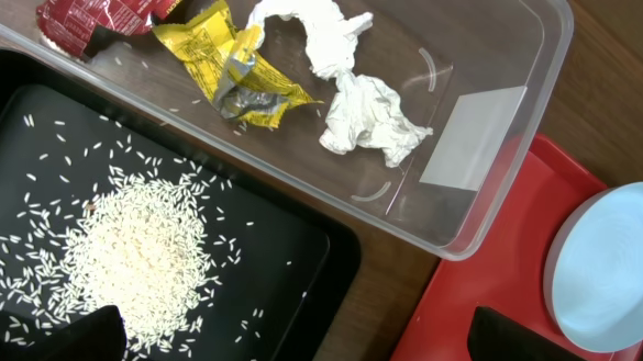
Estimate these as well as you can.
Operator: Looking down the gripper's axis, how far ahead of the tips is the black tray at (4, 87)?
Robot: 16 cm.
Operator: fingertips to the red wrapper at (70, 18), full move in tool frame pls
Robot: Left 14 cm, then up 8 cm, then forward 17 cm.
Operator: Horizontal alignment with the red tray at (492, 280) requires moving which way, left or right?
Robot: Right.
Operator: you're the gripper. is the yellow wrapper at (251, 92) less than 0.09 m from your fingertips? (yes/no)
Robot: No.
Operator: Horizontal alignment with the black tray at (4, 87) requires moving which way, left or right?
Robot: Left.
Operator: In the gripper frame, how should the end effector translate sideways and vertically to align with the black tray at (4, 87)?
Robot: Left 18 cm, then up 4 cm.
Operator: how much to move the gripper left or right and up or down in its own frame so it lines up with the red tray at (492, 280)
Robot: Right 19 cm, then down 16 cm.
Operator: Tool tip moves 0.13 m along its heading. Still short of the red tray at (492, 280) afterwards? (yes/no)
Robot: Yes.
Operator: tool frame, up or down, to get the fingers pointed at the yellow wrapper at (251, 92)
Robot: Up.
